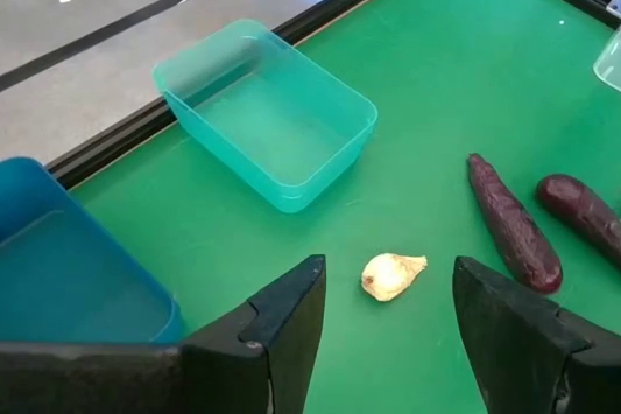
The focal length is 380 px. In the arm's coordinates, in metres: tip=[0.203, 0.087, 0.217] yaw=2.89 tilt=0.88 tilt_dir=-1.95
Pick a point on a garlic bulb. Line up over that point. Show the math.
Garlic bulb: pixel (393, 269)
Where the gripper would land: (320, 368)
Error right in the picture ≈ 0.055 m
Error up in the picture ≈ 0.073 m
Picture right, in the arm's axes = (cos(yaw), sin(yaw)) = (cos(2.89), sin(2.89)) = (-0.969, 0.249)
Picture up, in the arm's axes = (-sin(yaw), cos(yaw)) = (-0.249, -0.969)
Move = error right × picture right + error up × picture up = 0.055 × (-0.969, 0.249) + 0.073 × (-0.249, -0.969) = (-0.071, -0.057) m
New position = tip + move = (0.203, 0.087) + (-0.071, -0.057) = (0.132, 0.030) m
Distance to move = √((-0.071)² + (-0.057)²) = 0.091 m
Already lined up (within 0.02 m)? 0.091 ≥ 0.02, so no
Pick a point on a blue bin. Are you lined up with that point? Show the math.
Blue bin: pixel (63, 290)
Where the gripper would land: (320, 368)
Error right in the picture ≈ -0.205 m
Error up in the picture ≈ 0.051 m
Picture right, in the arm's axes = (cos(yaw), sin(yaw)) = (cos(2.89), sin(2.89)) = (-0.969, 0.249)
Picture up, in the arm's axes = (-sin(yaw), cos(yaw)) = (-0.249, -0.969)
Move = error right × picture right + error up × picture up = -0.205 × (-0.969, 0.249) + 0.051 × (-0.249, -0.969) = (0.186, -0.100) m
New position = tip + move = (0.203, 0.087) + (0.186, -0.100) = (0.389, -0.013) m
Distance to move = √(0.186² + (-0.100)²) = 0.211 m
Lined up (within 0.02 m)? 0.211 ≥ 0.02, so no
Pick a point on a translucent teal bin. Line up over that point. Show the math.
Translucent teal bin: pixel (270, 112)
Where the gripper would land: (320, 368)
Error right in the picture ≈ -0.065 m
Error up in the picture ≈ 0.255 m
Picture right, in the arm's axes = (cos(yaw), sin(yaw)) = (cos(2.89), sin(2.89)) = (-0.969, 0.249)
Picture up, in the arm's axes = (-sin(yaw), cos(yaw)) = (-0.249, -0.969)
Move = error right × picture right + error up × picture up = -0.065 × (-0.969, 0.249) + 0.255 × (-0.249, -0.969) = (-0.001, -0.263) m
New position = tip + move = (0.203, 0.087) + (-0.001, -0.263) = (0.202, -0.176) m
Distance to move = √((-0.001)² + (-0.263)²) = 0.263 m
Already lined up (within 0.02 m)? 0.263 ≥ 0.02, so no
